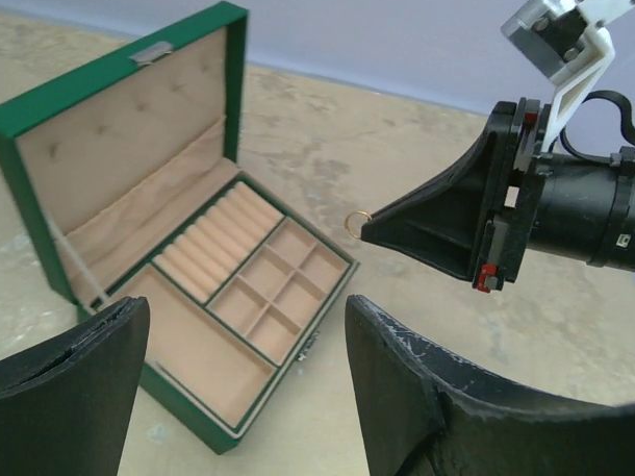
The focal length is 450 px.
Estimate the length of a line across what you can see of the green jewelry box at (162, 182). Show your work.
True size ≈ 28.9 cm
Endpoints: (107, 55), (262, 409)
Size in the image = √((262 - 107)² + (409 - 55)²) = 386 px
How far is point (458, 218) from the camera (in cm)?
27.5
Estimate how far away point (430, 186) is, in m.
0.28
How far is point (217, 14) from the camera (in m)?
0.36
